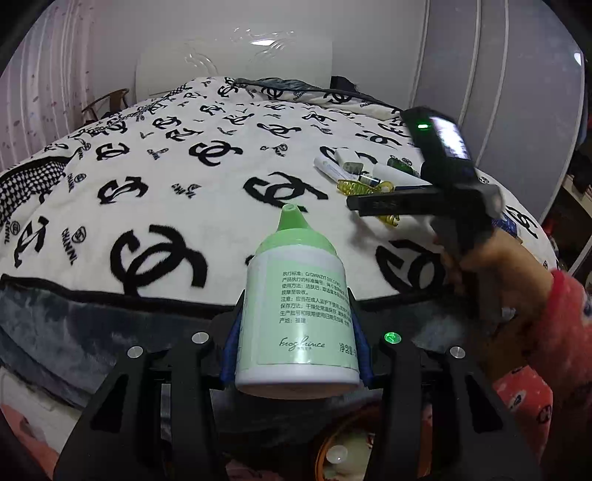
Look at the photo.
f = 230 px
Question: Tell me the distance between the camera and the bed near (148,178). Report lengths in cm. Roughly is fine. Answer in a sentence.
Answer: In this image, the depth of the bed near (148,178) is roughly 31 cm.

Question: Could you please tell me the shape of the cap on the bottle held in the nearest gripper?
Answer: Tapered, like a cone

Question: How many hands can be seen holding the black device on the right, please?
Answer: One hand can be seen holding it.

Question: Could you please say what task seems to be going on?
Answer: Someone seems to be using hand-held grippers to pick up a bottle and handle items on a bed.

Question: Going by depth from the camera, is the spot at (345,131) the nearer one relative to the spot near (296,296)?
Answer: No.

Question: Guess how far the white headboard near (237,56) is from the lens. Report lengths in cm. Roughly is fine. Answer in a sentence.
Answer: The camera sees the white headboard near (237,56) at a depth of 141 cm.

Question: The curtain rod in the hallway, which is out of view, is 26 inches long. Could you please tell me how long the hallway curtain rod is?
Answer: 26 inches

